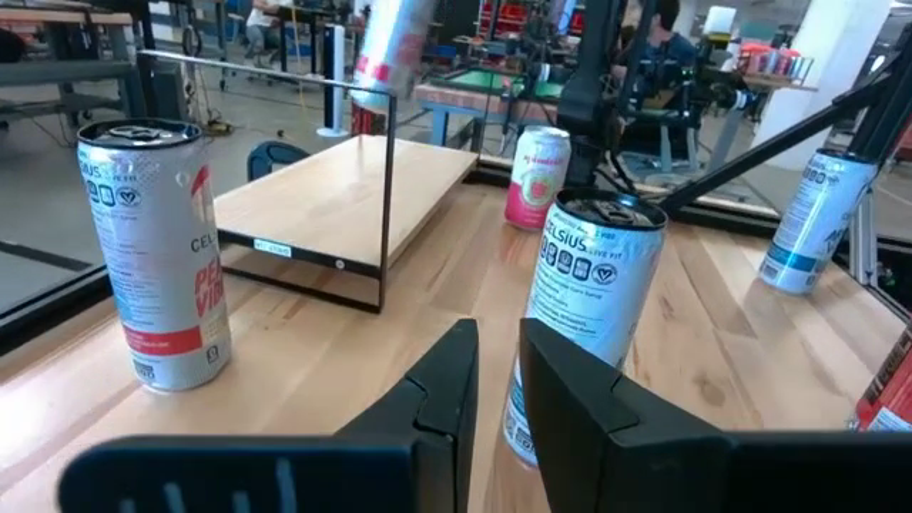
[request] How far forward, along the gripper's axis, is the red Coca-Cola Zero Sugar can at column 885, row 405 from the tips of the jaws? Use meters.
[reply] 0.145 m from the fingertips.
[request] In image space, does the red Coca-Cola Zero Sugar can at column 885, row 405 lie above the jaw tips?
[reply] No.
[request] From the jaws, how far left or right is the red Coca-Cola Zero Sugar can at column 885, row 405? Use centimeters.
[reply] 26.0 cm right to line up with the red Coca-Cola Zero Sugar can at column 885, row 405.
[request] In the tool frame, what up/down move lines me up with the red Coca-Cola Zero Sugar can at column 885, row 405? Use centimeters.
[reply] The gripper's vertical error to the red Coca-Cola Zero Sugar can at column 885, row 405, expressed in its own frame, is 13.0 cm down.
